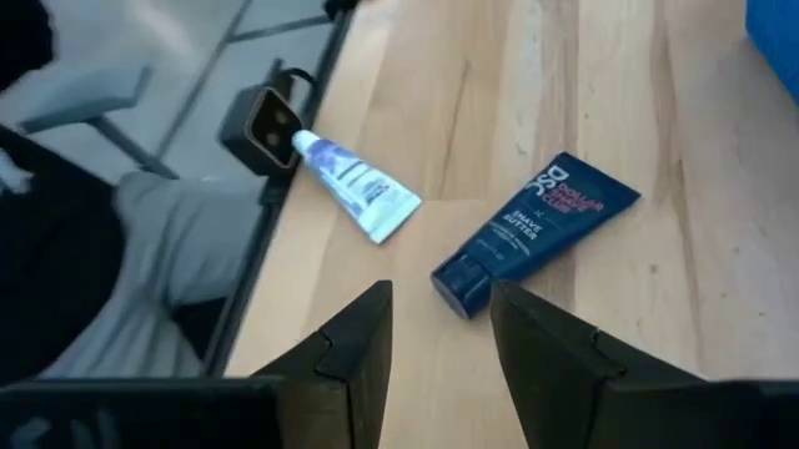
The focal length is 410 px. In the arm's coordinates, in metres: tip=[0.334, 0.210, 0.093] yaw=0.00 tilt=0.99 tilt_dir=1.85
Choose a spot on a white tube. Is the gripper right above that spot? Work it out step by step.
White tube: pixel (376, 198)
Going straight down, the gripper lands at: (503, 371)
Offset right in the picture ≈ -0.057 m
Offset up in the picture ≈ 0.100 m
Picture right, in the arm's axes = (cos(yaw), sin(yaw)) = (cos(0.00), sin(0.00)) = (1.000, 0.000)
Picture up, in the arm's axes = (-sin(yaw), cos(yaw)) = (0.000, 1.000)
Move = offset right × picture right + offset up × picture up = -0.057 × (1.000, 0.000) + 0.100 × (0.000, 1.000) = (-0.057, 0.100) m
Goal = tip + move = (0.334, 0.210) + (-0.057, 0.100) = (0.277, 0.310) m
Length of the move = √((-0.057)² + 0.100²) = 0.115 m
Lined up (within 0.02 m)? 0.115 ≥ 0.02, so no
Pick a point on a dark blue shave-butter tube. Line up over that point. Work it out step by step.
Dark blue shave-butter tube: pixel (569, 200)
Going straight down, the gripper lands at: (503, 371)
Offset right in the picture ≈ 0.045 m
Offset up in the picture ≈ 0.073 m
Picture right, in the arm's axes = (cos(yaw), sin(yaw)) = (cos(0.00), sin(0.00)) = (1.000, 0.000)
Picture up, in the arm's axes = (-sin(yaw), cos(yaw)) = (0.000, 1.000)
Move = offset right × picture right + offset up × picture up = 0.045 × (1.000, 0.000) + 0.073 × (0.000, 1.000) = (0.045, 0.073) m
Goal = tip + move = (0.334, 0.210) + (0.045, 0.073) = (0.379, 0.283) m
Length of the move = √(0.045² + 0.073²) = 0.086 m
Lined up before the move (within 0.02 m)? 0.086 ≥ 0.02, so no
